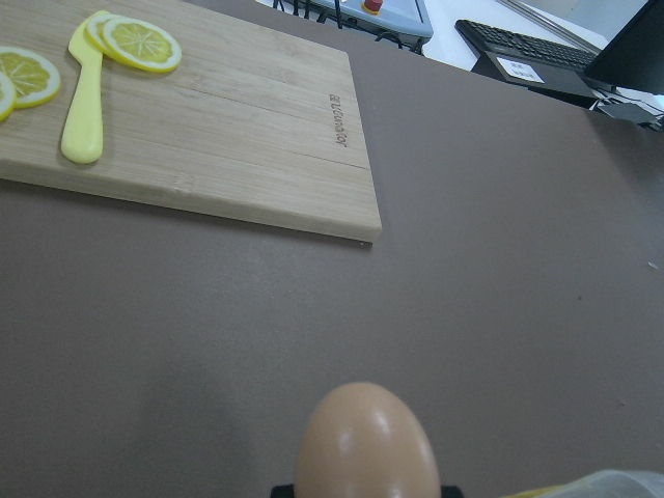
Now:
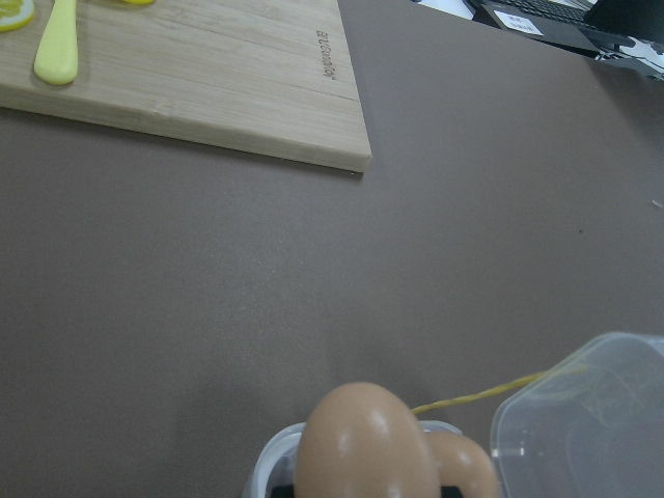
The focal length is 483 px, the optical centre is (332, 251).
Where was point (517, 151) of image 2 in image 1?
[519, 214]
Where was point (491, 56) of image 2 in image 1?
[494, 112]
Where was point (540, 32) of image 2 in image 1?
[540, 79]
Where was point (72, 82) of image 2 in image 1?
[97, 160]
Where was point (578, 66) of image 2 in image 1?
[578, 120]
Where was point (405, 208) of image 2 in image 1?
[412, 278]
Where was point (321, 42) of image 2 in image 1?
[333, 106]
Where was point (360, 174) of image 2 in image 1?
[369, 244]
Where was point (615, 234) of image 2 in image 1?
[612, 300]
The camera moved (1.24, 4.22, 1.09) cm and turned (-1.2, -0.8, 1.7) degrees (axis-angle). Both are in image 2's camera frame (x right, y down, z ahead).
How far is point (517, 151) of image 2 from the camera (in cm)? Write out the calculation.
Same point in image 1: (519, 214)
Lens distortion: small
Without the rotation = (519, 214) rotated by (1.2, 0.8, -1.7) degrees = (526, 198)
Shift in y = 198 - 151 = 47 px
Pixels from centre = 198 - 251 = -53 px
Depth = (focal length * move down - pixels from centre * move ahead) / shift = (483 * 4.22 - (-53) * 1.09) / 47 = (2038.26 - (-57.77)) / 47 = 2096.03 / 47 = 44.6 cm
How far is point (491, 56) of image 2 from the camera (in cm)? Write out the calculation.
Same point in image 1: (494, 112)
Lens distortion: small
Without the rotation = (494, 112) rotated by (1.2, 0.8, -1.7) degrees = (498, 95)
Shift in y = 95 - 56 = 39 px
Pixels from centre = 95 - 251 = -156 px
Depth = (focal length * move down - pixels from centre * move ahead) / shift = (483 * 4.22 - (-156) * 1.09) / 39 = (2038.26 - (-170.04)) / 39 = 2208.3 / 39 = 56.6 cm
